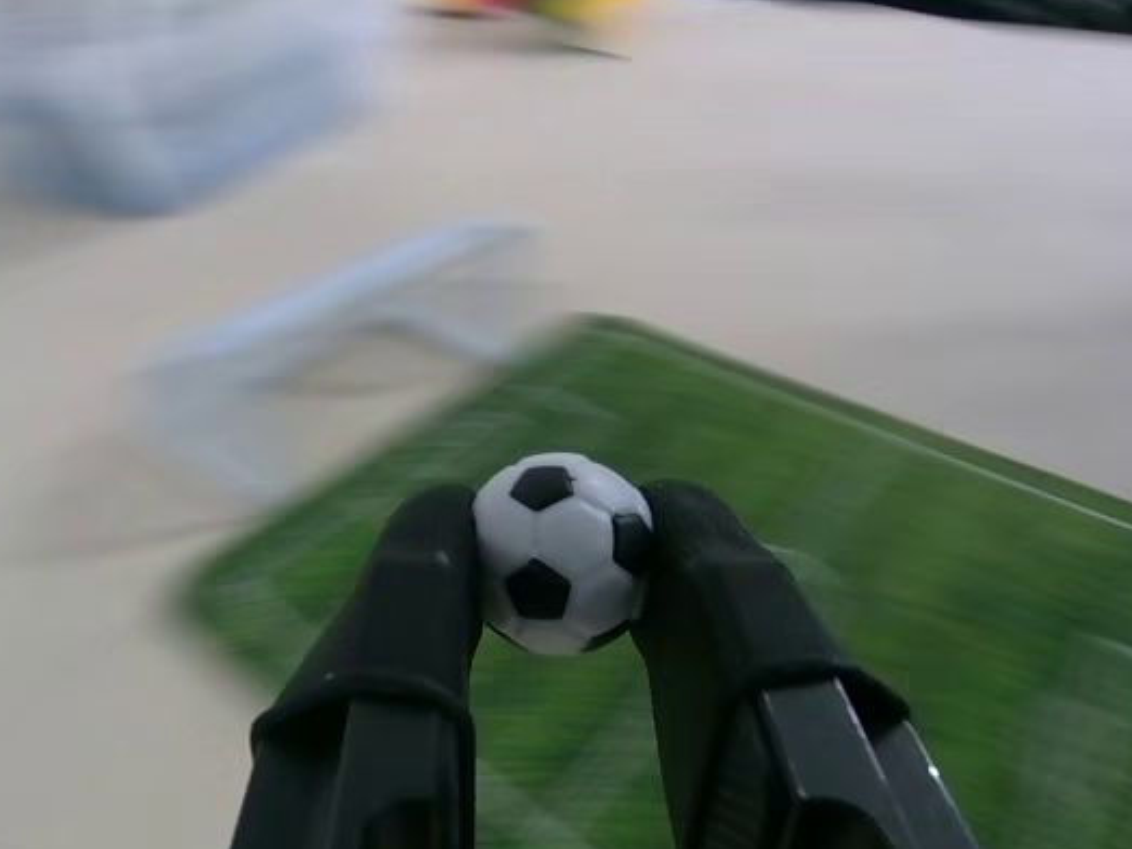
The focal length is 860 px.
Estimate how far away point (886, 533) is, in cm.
23.5
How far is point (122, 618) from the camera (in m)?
0.22
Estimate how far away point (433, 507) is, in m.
0.09
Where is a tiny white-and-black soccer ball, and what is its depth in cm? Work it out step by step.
Pixel: (563, 555)
Endpoints: (562, 453), (562, 655)
Size in pixels = 655 - 453 = 202 px
Actual size ≈ 2.2 cm
Distance = focal length · actual size / size in pixels = 860 · 2.2 / 202 = 9.4 cm
